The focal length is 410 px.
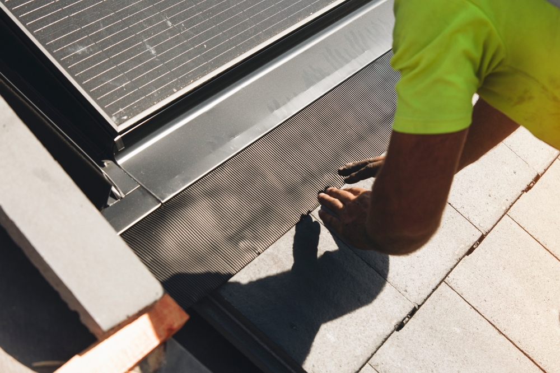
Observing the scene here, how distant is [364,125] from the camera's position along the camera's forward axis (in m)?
2.47

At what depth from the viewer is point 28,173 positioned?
115cm

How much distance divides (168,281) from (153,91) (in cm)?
94

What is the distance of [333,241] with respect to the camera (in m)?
2.17

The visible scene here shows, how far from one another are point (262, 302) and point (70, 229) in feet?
3.32

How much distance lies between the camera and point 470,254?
2453 mm

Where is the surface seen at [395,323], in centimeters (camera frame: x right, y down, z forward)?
(57, 68, 205)

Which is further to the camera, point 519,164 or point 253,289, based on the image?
point 519,164

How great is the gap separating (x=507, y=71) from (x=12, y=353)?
159cm

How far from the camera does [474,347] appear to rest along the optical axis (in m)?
2.18

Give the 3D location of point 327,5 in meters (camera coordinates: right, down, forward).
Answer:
(0.31, -1.18, 2.69)

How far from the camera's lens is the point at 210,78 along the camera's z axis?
7.25 ft

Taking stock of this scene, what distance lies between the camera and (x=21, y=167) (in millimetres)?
1150

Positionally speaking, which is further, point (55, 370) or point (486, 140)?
point (486, 140)

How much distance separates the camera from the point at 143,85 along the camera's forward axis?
81.1 inches

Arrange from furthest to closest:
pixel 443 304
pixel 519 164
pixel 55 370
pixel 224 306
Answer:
pixel 519 164, pixel 443 304, pixel 224 306, pixel 55 370

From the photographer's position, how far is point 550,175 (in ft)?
10.1

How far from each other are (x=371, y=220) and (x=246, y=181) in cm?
90

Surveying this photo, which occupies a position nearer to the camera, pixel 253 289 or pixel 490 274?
pixel 253 289

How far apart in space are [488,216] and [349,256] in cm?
98

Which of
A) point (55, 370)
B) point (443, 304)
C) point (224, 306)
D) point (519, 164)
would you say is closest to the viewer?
point (55, 370)

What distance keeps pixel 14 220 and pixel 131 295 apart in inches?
14.3

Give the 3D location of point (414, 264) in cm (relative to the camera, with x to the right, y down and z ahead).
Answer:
(72, 42, 222)
